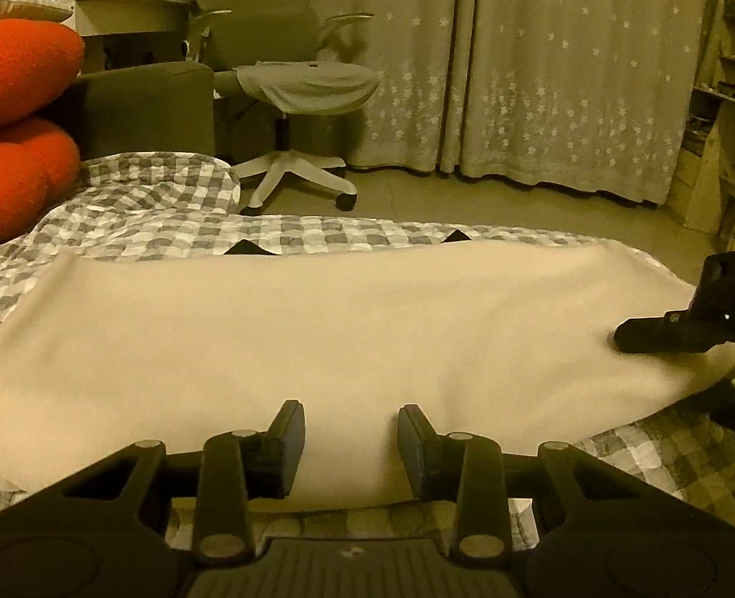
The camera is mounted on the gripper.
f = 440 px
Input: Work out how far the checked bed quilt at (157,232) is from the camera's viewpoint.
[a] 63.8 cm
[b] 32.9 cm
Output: b
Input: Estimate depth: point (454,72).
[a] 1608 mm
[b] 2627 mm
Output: a
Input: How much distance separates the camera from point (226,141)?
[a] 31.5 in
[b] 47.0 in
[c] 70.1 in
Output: c
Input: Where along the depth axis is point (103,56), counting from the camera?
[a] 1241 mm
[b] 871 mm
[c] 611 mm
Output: a
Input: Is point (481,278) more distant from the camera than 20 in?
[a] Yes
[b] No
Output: b
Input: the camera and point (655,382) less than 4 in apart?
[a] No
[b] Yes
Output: a
